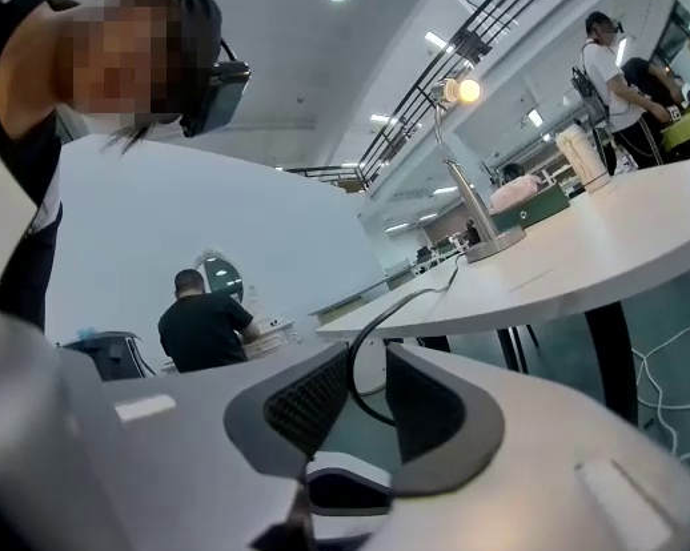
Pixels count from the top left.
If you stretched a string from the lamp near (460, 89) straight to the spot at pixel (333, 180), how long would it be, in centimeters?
497.7
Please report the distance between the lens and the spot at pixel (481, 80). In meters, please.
1.606
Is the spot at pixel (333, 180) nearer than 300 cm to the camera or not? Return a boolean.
false
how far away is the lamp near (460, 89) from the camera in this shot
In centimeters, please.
29.8
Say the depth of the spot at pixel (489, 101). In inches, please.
71.9
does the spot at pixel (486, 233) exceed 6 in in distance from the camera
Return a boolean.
true
